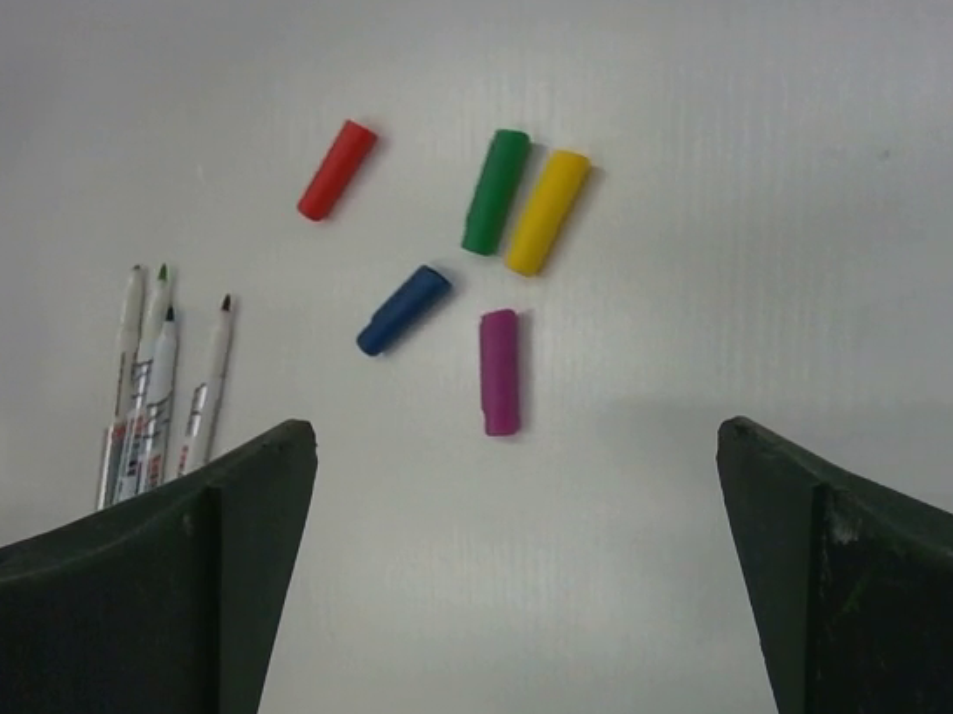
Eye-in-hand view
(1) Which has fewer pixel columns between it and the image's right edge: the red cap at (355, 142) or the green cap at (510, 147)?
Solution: The green cap.
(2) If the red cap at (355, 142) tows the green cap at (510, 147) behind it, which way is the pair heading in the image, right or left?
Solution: Left.
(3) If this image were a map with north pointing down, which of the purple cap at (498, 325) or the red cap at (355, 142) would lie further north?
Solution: The purple cap.
